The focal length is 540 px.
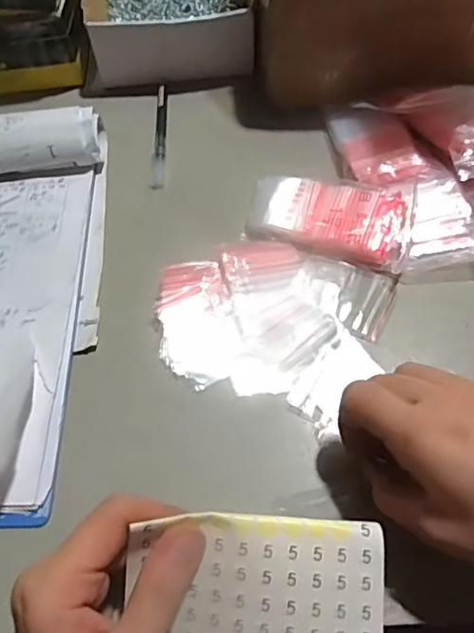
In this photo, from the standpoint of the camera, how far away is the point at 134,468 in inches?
13.58

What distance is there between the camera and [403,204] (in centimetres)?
40.1

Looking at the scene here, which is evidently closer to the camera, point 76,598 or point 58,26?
point 76,598

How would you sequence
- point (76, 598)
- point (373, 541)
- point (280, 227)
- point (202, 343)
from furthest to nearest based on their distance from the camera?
point (280, 227) > point (202, 343) > point (373, 541) > point (76, 598)

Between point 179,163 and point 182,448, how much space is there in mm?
253

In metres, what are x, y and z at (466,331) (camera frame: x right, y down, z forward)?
(0.159, 0.010, 0.383)

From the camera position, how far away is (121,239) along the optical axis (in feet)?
1.405

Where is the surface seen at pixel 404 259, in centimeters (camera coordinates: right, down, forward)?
(12.2, -4.2, 39.4)

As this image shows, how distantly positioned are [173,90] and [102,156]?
0.115 meters

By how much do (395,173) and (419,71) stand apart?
0.400 feet

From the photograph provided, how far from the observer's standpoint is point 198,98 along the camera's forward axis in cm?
51.4

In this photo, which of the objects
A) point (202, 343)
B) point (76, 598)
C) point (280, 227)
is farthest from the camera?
point (280, 227)

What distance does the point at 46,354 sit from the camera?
1.217ft

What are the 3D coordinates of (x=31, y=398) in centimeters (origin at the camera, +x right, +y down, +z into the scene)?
(-13.7, 5.4, 35.6)

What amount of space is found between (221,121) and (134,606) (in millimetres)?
403

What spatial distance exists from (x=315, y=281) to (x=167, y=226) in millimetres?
135

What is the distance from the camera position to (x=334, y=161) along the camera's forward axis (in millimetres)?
457

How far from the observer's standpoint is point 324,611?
0.267m

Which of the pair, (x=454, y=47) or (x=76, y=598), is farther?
(x=454, y=47)

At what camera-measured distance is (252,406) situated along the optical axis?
0.353 metres

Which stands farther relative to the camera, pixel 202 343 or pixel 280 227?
pixel 280 227

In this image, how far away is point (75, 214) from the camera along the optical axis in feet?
1.419

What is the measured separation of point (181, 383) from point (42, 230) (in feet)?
0.578
